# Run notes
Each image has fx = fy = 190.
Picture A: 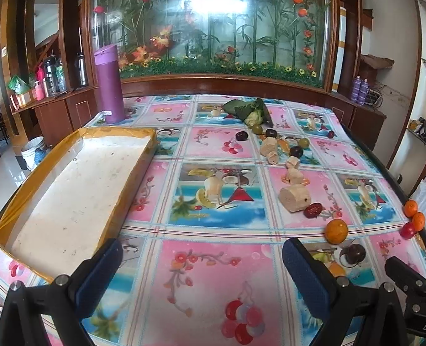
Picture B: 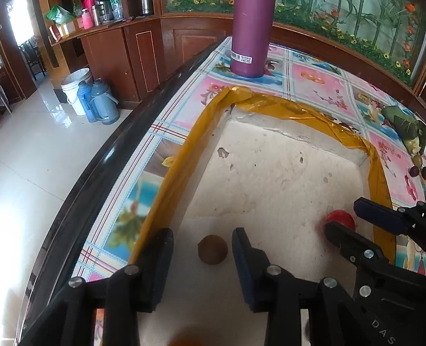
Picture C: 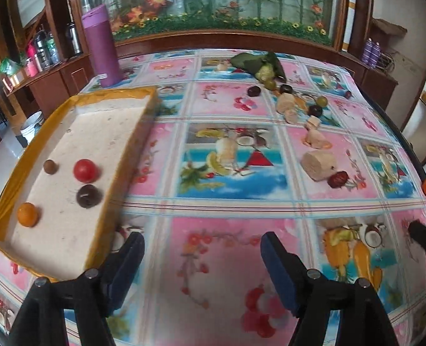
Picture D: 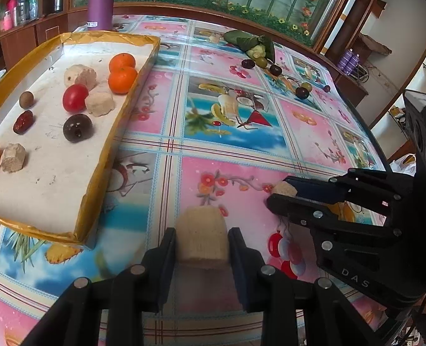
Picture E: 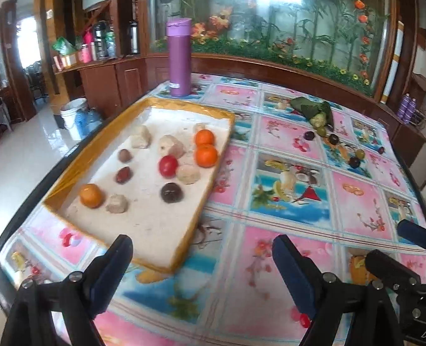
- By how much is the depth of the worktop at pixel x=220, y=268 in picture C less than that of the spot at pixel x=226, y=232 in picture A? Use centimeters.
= 6.8
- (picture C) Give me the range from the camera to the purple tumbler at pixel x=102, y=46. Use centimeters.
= 32.1
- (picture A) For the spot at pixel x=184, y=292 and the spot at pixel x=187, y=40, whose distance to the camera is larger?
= spot at pixel x=187, y=40
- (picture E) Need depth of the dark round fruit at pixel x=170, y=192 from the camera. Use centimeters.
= 22.6
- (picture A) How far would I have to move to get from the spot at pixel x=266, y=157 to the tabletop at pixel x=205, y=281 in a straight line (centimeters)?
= 24.5
